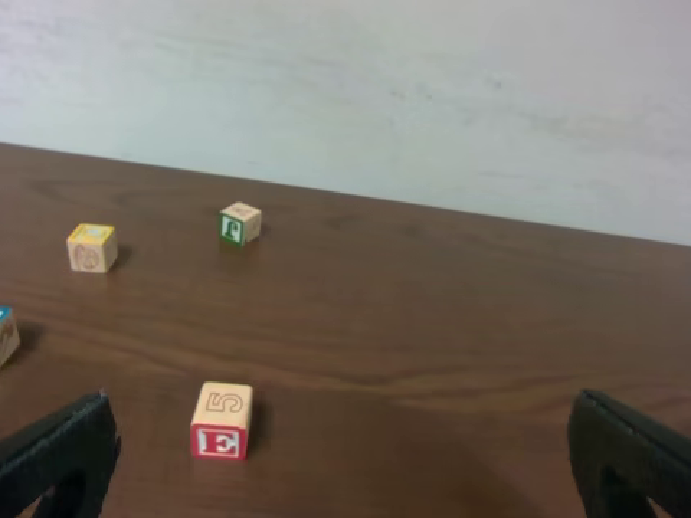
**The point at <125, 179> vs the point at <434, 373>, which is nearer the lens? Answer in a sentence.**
I'd say the point at <434, 373>.

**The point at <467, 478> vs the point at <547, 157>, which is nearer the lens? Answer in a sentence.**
I'd say the point at <467, 478>.

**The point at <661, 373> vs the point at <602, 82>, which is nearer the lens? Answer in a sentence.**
I'd say the point at <661, 373>.

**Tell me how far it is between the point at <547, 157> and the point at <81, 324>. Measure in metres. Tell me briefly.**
Roughly 0.561 meters in a straight line.

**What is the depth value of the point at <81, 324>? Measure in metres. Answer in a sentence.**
That's 0.340 meters.

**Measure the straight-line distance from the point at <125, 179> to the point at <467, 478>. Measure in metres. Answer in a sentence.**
That's roughly 0.491 meters.

